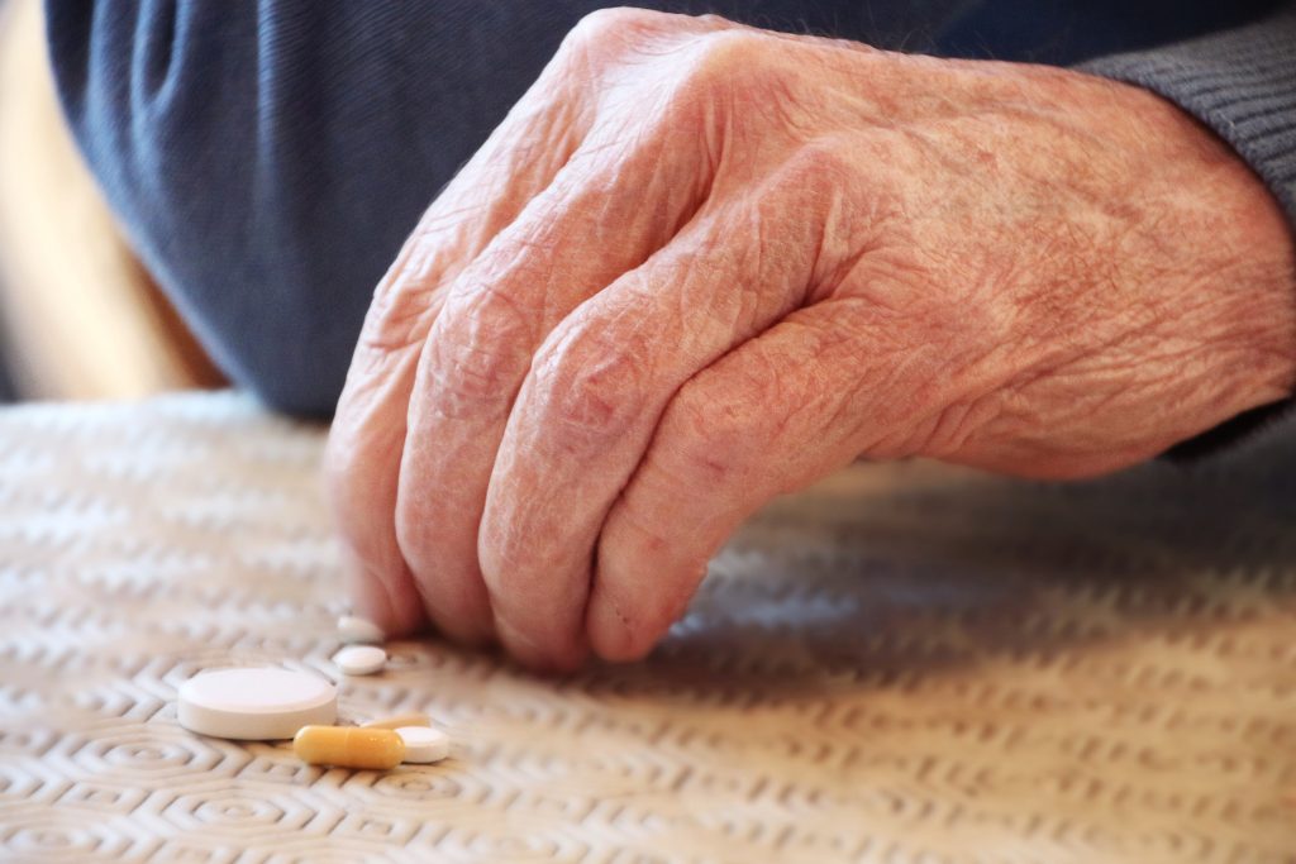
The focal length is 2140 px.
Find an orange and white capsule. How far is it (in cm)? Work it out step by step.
Position in the image: (348, 746)
Endpoints: (292, 743), (405, 750)
Apparent size = √((405 − 292)² + (750 − 743)²) = 113 px
True size ≈ 1.5 cm
Depth = focal length × true size ÷ apparent size = 2140 × 1.5 ÷ 113 = 28.4 cm
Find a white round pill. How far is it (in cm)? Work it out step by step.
Position in the image: (256, 702)
Endpoints: (176, 706), (336, 701)
Apparent size = √((336 − 176)² + (706 − 701)²) = 160 px
True size ≈ 2.2 cm
Depth = focal length × true size ÷ apparent size = 2140 × 2.2 ÷ 160 = 29.4 cm
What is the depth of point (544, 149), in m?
0.32
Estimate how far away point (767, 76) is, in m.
0.31
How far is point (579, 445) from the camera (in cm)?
29.8
